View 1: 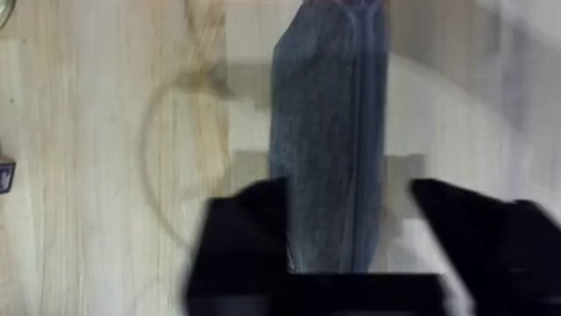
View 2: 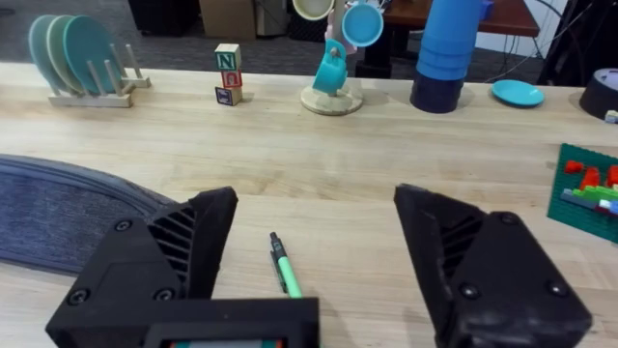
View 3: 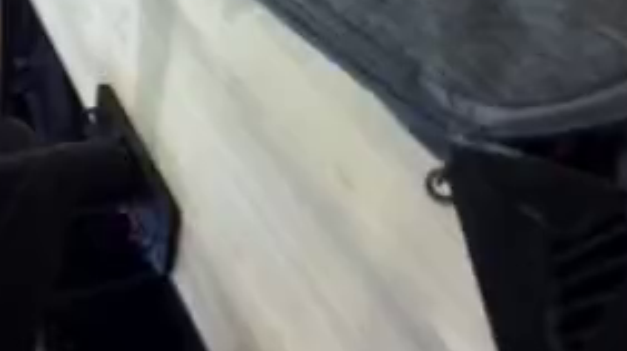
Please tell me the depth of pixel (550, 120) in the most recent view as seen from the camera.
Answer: 20.8 centimetres
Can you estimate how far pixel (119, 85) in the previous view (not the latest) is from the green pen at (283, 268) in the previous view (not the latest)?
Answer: 44.1 centimetres
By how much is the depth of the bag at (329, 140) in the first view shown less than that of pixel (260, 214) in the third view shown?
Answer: 29.5 centimetres
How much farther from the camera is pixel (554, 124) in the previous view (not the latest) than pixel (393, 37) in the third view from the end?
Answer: 25.9 centimetres
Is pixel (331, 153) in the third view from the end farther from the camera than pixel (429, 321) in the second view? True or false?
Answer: false
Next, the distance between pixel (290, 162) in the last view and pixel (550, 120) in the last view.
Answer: 26.7 centimetres
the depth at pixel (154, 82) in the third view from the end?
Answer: 27.6 centimetres
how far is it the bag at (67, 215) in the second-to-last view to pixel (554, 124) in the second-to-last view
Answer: 62.0 centimetres
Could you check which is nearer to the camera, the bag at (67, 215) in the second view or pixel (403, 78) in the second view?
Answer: the bag at (67, 215) in the second view
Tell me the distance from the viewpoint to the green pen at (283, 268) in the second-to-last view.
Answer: 32.2 centimetres
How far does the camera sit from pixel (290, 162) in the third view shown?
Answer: 46.5 centimetres
